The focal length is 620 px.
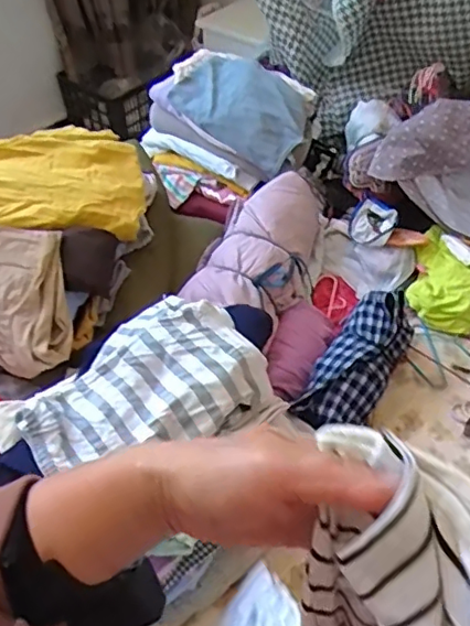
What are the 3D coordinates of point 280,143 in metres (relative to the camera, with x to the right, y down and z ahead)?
(0.091, -0.339, 1.213)

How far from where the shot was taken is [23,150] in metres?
0.97

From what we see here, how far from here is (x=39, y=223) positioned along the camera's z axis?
913 millimetres

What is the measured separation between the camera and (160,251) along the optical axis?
3.846ft

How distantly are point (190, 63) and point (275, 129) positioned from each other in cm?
25.7

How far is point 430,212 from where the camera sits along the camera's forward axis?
118.5 cm

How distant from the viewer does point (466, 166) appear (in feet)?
3.96

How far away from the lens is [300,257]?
3.662ft

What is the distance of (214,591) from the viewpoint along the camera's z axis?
2.694 feet

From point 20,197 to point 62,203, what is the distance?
6.4cm

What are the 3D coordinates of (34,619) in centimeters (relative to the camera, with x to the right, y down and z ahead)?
(-10.0, 15.3, 32.1)

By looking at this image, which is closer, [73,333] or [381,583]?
[381,583]

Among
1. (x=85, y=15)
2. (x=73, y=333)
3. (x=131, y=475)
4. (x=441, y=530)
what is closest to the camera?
(x=441, y=530)

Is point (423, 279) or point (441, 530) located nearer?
point (441, 530)

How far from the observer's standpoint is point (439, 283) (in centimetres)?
111.3

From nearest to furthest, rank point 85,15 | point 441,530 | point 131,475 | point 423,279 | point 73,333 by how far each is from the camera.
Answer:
point 441,530 < point 131,475 < point 73,333 < point 423,279 < point 85,15

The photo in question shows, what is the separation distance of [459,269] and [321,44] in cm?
63.2

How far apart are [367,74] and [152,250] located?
2.154ft

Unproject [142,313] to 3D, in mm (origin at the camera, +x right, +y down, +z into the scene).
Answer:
(-121, 0, 812)

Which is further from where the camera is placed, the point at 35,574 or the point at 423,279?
the point at 423,279

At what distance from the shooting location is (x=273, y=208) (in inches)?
42.72

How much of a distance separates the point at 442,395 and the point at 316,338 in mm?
225

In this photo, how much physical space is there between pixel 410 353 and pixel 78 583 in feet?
2.69
